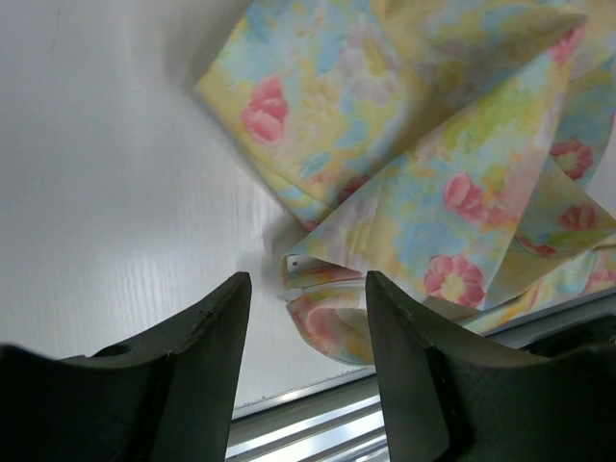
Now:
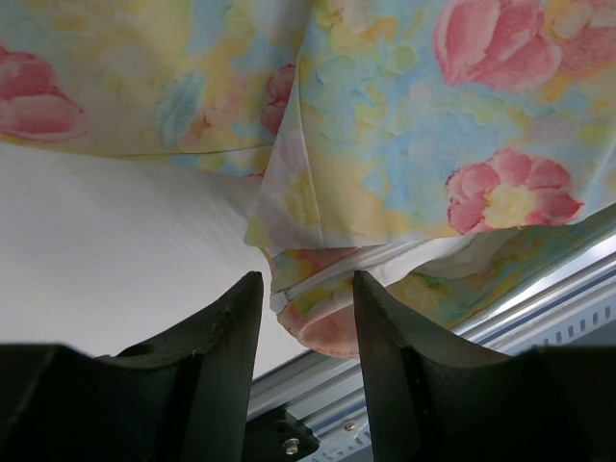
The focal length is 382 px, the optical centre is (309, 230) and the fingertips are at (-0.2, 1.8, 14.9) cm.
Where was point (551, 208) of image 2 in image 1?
[470, 295]
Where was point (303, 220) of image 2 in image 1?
[353, 249]
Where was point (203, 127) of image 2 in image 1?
[317, 180]
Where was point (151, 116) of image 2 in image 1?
[302, 160]
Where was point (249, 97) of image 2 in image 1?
[339, 180]
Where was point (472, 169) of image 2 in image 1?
[444, 258]
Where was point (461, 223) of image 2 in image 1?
[429, 286]
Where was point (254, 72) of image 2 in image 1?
[350, 170]
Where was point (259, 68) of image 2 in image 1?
[353, 170]
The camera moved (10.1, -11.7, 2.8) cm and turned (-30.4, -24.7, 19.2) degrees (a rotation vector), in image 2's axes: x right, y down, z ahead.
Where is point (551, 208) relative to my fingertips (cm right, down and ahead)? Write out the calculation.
In image 1: (470, 295)
Lens distortion: small
Corrected for the turn = (470, 295) rotated by (30.4, 24.7, -19.2) degrees = (744, -61)
Disparity in y = -61 - 208 = -269 px
Pixels from centre = -61 - 230 = -291 px
Depth = (focal length · move down - pixels from centre · move ahead) / disparity = (382 · (-11.7) - (-291) · 2.8) / (-269) = (-4469.4 - (-814.8)) / (-269) = -3654.6 / (-269) = 13.6 cm
Right of the camera = (x - centre x) · depth / focal length = (551 - 309) · 13.6 / 382 = 8.6 cm
Down from the camera = (y - centre y) · depth / focal length = (208 - 230) · 13.6 / 382 = -0.8 cm
Offset = (right, down, depth) - fingertips = (8.6, -0.8, 13.6) - (-0.2, 1.8, 14.9) = (8.8, -2.6, -1.3) cm
Between the fingers? no
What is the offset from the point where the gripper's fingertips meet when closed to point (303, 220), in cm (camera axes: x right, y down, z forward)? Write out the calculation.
In image 1: (353, 249)
Lens distortion: small
Corrected for the turn = (353, 249) rotated by (30.4, 24.7, -19.2) degrees = (528, -43)
Disparity in y = -43 - 220 = -263 px
Pixels from centre = -43 - 230 = -273 px
Depth = (focal length · move down - pixels from centre · move ahead) / disparity = (382 · (-11.7) - (-273) · 2.8) / (-263) = (-4469.4 - (-764.4)) / (-263) = -3705 / (-263) = 14.1 cm
Right of the camera = (x - centre x) · depth / focal length = (303 - 309) · 14.1 / 382 = -0.2 cm
Down from the camera = (y - centre y) · depth / focal length = (220 - 230) · 14.1 / 382 = -0.4 cm
Offset = (right, down, depth) - fingertips = (-0.2, -0.4, 14.1) - (-0.2, 1.8, 14.9) = (0.0, -2.2, -0.8) cm
Between the fingers? no
